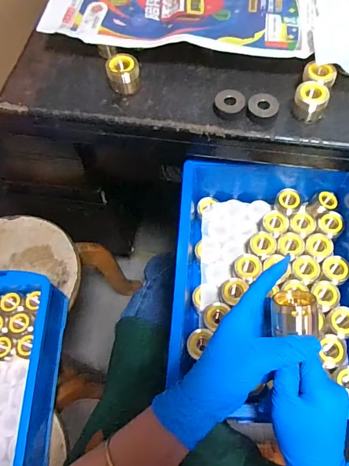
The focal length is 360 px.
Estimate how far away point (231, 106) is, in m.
0.47
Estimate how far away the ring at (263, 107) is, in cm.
47.4
